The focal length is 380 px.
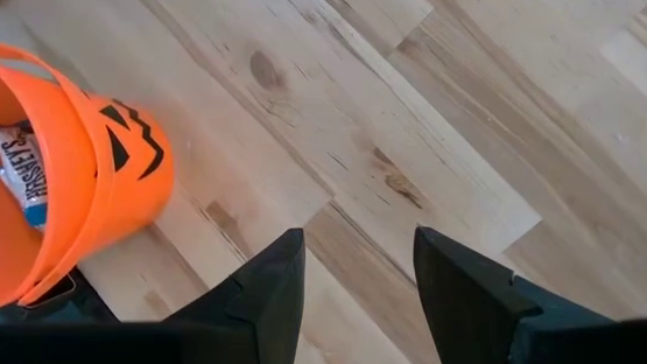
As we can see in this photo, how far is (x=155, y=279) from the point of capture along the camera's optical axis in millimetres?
321

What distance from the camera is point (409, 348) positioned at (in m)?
0.27

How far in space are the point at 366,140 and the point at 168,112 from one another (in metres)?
0.16

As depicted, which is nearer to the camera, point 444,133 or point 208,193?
point 444,133

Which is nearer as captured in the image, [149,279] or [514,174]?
[514,174]

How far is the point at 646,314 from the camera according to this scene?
225 millimetres

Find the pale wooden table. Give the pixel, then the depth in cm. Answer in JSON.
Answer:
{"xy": [438, 97], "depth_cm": 24.5}

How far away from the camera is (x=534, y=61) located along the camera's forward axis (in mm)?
227

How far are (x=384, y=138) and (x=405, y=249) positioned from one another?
78mm

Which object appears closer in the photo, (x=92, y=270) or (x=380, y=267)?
(x=380, y=267)

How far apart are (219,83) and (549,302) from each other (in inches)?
10.62

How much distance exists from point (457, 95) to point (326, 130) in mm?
90

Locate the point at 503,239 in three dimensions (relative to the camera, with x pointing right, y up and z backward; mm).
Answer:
(116, -37, -243)

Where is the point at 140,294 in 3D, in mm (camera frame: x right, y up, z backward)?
(-158, -97, -327)

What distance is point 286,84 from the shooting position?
273 mm

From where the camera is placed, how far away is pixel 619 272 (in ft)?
0.74

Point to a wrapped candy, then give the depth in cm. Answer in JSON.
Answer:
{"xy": [21, 176], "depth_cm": 26.2}

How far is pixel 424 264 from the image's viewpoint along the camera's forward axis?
0.317 ft

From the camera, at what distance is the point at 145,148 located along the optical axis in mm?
272

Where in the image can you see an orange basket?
(48,184)
